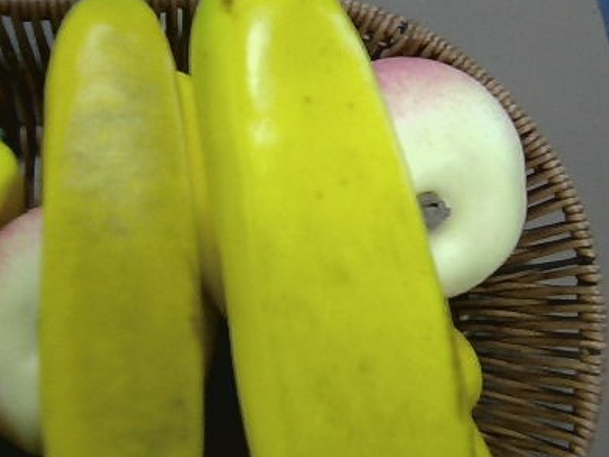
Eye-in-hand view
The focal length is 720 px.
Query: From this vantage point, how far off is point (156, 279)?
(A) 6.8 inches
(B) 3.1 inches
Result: (A)
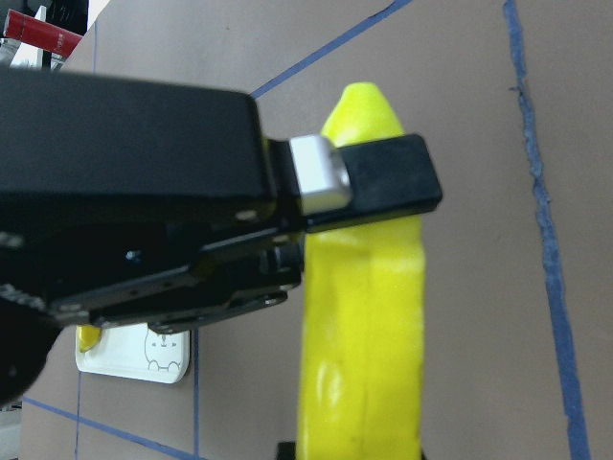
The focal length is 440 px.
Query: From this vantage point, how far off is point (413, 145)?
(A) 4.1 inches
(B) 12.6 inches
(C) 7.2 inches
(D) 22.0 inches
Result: (A)
